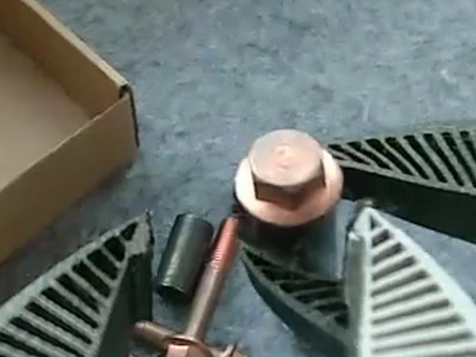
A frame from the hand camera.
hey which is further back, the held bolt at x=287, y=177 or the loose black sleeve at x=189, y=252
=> loose black sleeve
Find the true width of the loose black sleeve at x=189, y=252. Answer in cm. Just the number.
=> 1.7
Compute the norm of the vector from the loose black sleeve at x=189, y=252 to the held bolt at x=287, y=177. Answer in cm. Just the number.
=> 15.8
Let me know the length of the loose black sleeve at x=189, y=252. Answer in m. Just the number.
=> 0.037
